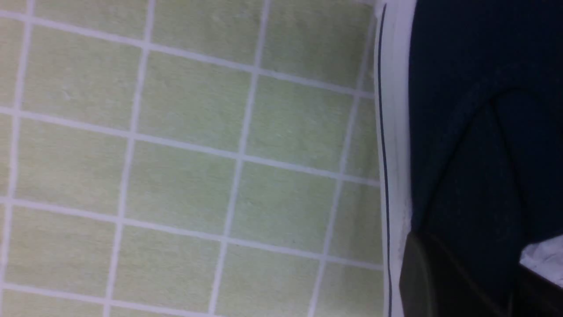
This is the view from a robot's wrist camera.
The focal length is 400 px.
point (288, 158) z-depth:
18.5 cm
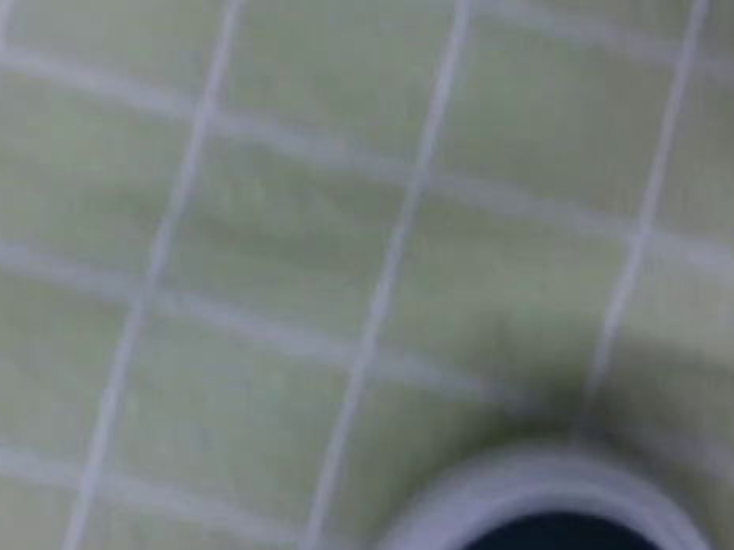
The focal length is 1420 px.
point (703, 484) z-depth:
29.7 cm
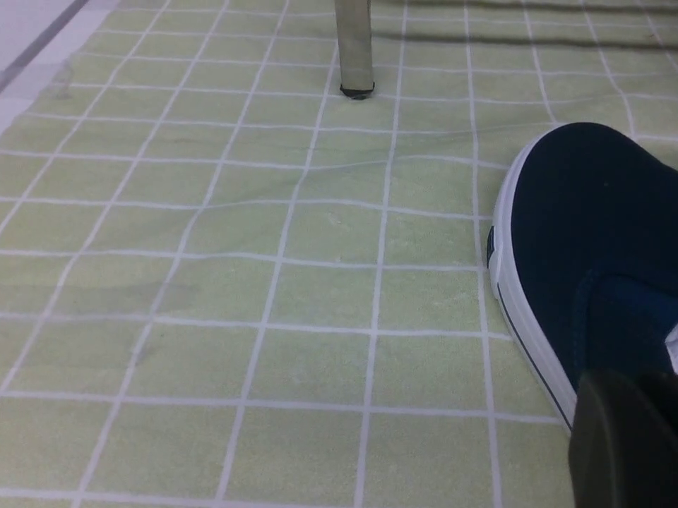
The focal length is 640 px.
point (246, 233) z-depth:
32.2 cm
